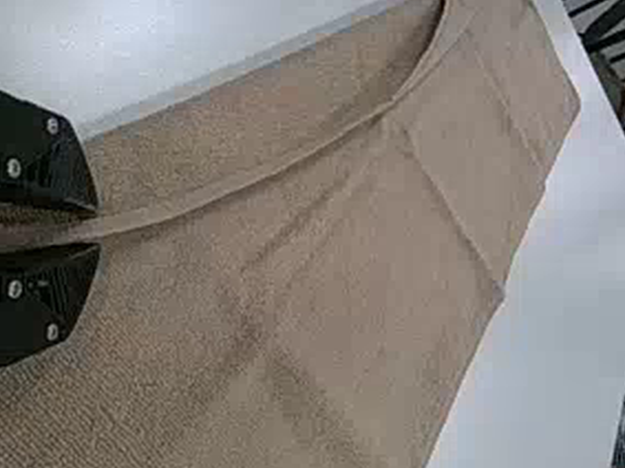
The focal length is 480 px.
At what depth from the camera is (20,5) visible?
0.203 metres

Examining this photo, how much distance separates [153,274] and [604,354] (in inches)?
20.04

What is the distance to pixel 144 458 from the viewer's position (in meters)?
0.199

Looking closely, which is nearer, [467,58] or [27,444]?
[27,444]

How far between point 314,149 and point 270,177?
3.9cm

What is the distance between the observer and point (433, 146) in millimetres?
410

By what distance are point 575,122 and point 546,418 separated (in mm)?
395

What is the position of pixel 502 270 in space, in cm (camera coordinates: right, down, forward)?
(16.4, 3.2, 44.0)

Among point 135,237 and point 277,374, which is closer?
point 135,237

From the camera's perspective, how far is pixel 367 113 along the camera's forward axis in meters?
0.343

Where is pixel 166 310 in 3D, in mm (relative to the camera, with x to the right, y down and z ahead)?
(-69, 36, 220)

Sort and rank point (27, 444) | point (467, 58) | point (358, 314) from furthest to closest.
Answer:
1. point (467, 58)
2. point (358, 314)
3. point (27, 444)

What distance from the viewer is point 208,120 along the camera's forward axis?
25.6cm

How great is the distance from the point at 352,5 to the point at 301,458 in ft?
1.064

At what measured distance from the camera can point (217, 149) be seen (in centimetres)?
25.6

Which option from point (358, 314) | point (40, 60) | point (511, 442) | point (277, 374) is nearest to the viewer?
point (40, 60)

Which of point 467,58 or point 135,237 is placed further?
point 467,58

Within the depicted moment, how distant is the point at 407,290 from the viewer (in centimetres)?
34.5

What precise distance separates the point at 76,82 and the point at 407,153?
24.9cm

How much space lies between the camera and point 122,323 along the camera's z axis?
205 mm

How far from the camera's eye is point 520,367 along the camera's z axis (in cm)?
42.2

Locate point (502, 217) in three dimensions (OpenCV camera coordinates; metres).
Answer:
(0.173, -0.016, 0.461)

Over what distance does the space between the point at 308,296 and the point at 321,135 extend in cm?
10.6
